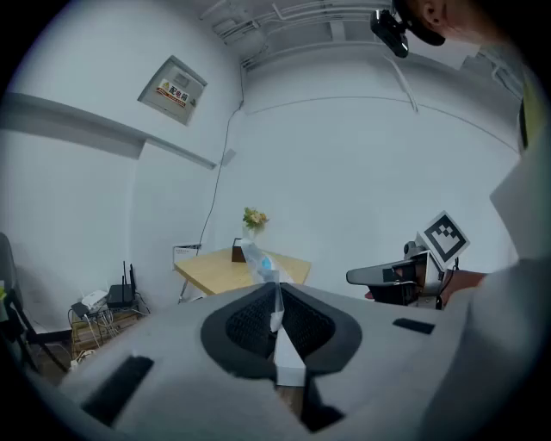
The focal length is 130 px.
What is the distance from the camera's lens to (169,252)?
34.01 inches

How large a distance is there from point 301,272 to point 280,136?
106.6cm

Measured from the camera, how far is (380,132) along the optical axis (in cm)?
66.8

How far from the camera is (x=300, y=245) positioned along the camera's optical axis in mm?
890

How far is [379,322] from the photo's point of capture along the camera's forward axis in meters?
0.041

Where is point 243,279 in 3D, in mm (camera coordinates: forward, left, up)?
(541, 145, -265)

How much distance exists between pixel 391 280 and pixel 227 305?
20.9cm

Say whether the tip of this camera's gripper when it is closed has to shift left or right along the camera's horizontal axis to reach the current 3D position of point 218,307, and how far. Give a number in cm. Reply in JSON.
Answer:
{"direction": "left", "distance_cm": 4.0}

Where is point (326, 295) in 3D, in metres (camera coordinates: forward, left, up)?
(0.078, -0.034, -0.051)

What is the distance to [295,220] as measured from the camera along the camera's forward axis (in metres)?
0.913

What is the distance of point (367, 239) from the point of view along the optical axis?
0.702 metres

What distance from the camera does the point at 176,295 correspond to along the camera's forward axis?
0.899 meters

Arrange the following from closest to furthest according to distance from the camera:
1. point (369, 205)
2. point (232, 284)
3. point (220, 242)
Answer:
point (232, 284) → point (369, 205) → point (220, 242)

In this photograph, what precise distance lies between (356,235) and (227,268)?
77.5cm

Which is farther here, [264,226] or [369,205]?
[264,226]

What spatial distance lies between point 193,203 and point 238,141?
2.518ft

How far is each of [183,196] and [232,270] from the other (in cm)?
79.6

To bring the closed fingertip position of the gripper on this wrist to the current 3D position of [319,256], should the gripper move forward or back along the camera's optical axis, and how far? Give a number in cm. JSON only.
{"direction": "forward", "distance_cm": 71.8}

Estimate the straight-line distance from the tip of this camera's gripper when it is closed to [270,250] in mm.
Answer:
897

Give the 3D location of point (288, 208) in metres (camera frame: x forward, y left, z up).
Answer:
(0.940, -0.095, 0.083)

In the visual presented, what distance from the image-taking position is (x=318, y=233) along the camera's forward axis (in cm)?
84.2

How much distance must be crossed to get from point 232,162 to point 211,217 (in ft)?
1.944

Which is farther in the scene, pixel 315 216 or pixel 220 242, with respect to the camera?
pixel 220 242

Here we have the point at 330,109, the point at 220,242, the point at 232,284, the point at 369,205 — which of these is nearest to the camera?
the point at 232,284

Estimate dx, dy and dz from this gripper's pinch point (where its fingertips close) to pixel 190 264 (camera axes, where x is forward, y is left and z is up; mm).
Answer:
(464, 442, -174)

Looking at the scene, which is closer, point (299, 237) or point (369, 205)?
point (369, 205)

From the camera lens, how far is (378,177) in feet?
2.240
